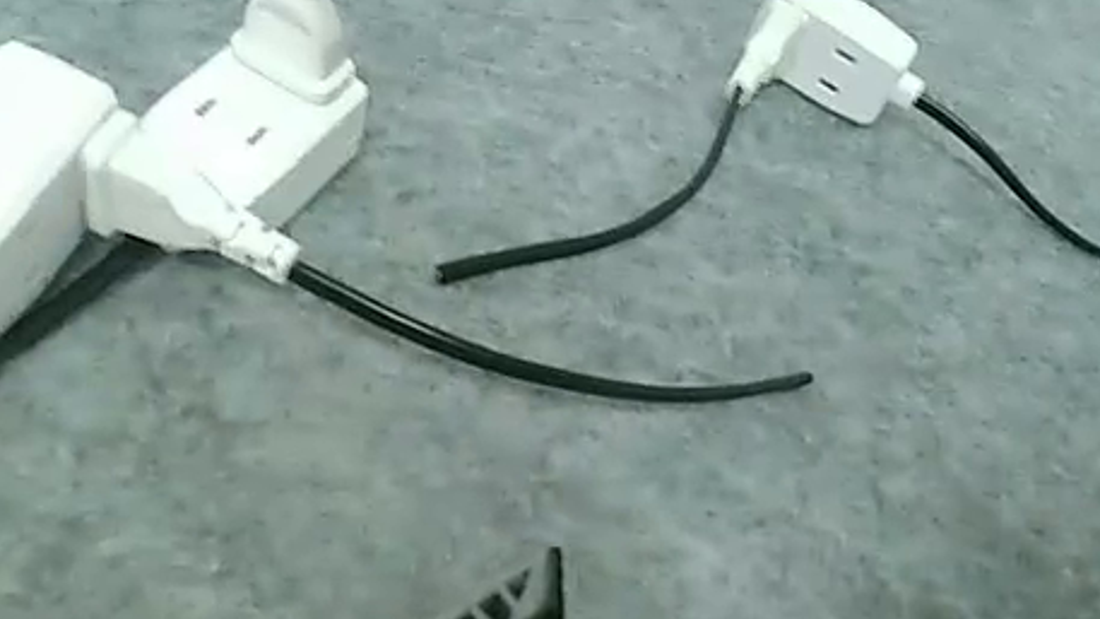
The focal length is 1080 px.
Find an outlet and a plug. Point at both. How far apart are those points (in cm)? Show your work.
Outlet: at (268, 145), depth ≈ 22.4 cm
Plug: at (819, 42), depth ≈ 34.1 cm
Gap across the image ≈ 14.2 cm
Depth gap = 34.1 − 22.4 = 11.7 cm
Total distance = √(gap across the image² + depth gap²) = √(14.2² + 11.7²) = 18.4 cm
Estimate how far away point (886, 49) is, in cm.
33.9
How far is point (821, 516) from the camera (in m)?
0.243
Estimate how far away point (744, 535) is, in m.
0.231
